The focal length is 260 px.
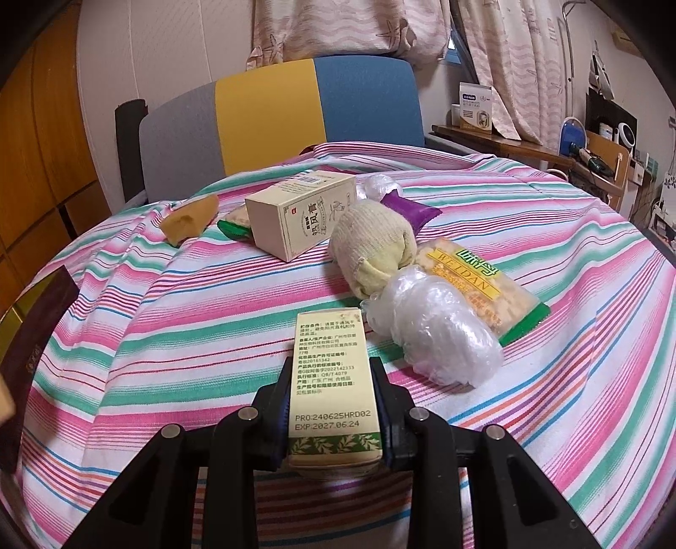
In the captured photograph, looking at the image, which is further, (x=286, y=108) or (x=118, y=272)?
(x=286, y=108)

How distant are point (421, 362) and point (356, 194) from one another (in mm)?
202

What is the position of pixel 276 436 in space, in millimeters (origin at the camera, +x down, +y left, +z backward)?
(44, 17, -71)

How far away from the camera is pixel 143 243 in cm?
27.0

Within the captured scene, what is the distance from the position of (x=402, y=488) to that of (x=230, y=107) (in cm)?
104.6

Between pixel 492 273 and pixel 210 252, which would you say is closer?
pixel 492 273

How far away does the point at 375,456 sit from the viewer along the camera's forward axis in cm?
6.9

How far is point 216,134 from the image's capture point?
0.74 m

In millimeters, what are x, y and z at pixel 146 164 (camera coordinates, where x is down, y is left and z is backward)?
(-529, 752, -754)

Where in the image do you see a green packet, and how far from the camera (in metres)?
[235, 224], 0.249 metres

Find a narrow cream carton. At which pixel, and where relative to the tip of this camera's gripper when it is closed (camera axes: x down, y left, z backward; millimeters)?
[332, 380], offset (-5, 1, 37)

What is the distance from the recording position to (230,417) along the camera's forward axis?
2.90 inches

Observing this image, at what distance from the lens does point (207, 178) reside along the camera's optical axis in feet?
2.68

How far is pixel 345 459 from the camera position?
0.07 meters

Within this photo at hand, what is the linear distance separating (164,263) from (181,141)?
812 mm

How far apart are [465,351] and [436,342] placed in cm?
1.4

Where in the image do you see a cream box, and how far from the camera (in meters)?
[302, 213], 0.201 meters

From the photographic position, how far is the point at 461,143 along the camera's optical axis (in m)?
0.86

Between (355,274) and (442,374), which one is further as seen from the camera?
(355,274)

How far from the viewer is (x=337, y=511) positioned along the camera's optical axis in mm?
75

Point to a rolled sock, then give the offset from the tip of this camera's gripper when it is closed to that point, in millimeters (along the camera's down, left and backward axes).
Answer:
[372, 245], offset (-65, -22, -17)

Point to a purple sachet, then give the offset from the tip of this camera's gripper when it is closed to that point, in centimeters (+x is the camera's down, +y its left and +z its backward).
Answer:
[410,209], offset (-10.7, -6.4, -7.1)

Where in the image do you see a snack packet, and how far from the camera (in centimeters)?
(478,287), 13.9 centimeters
